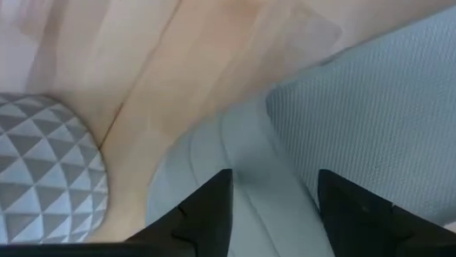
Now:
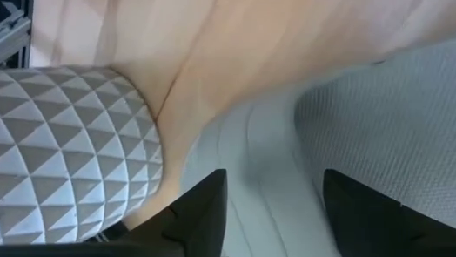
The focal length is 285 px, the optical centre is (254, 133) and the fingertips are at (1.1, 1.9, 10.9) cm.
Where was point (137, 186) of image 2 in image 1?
[81, 219]
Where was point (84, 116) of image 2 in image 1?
[20, 144]
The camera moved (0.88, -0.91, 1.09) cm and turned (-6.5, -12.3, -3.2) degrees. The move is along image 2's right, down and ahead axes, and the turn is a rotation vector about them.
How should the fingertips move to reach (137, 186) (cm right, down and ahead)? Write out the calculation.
Same point in image 1: (81, 219)
Lens distortion: small, but there's too little parallax to triangulate reliably
Depth by eye ≈ 20.5 cm
Right of the camera = (x − centre x) × depth ÷ focal length = (137 − 254) × 20.5 ÷ 285 = -8.4 cm
Down from the camera = (y − centre y) × depth ÷ focal length = (186 − 133) × 20.5 ÷ 285 = 3.8 cm
Offset = (right, down, depth) − fingertips = (-8.4, 3.8, 20.5) − (1.1, 1.9, 10.9) = (-9.5, 1.9, 9.6) cm
Is that point where the fingertips would close? no
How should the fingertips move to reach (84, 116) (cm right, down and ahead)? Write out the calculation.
Same point in image 1: (20, 144)
Lens distortion: small
Without the rotation = (20, 144) rotated by (6.5, 12.3, 3.2) degrees = (108, 102)
Shift in x = 108 − 84 = 24 px
Pixels from centre = 108 − 254 = -146 px
Depth = (focal length × move right − pixels from centre × move ahead) ÷ shift = (285 × 0.88 − (-146) × 1.09) ÷ 24 = (250.8 − (-159.14)) ÷ 24 = 409.94 ÷ 24 = 17.1 cm
Right of the camera = (x − centre x) × depth ÷ focal length = (84 − 254) × 17.1 ÷ 285 = -10.2 cm
Down from the camera = (y − centre y) × depth ÷ focal length = (116 − 133) × 17.1 ÷ 285 = -1.0 cm
Offset = (right, down, depth) − fingertips = (-10.2, -1.0, 17.1) − (1.1, 1.9, 10.9) = (-11.3, -2.9, 6.2) cm
Is that point where the fingertips would close? no
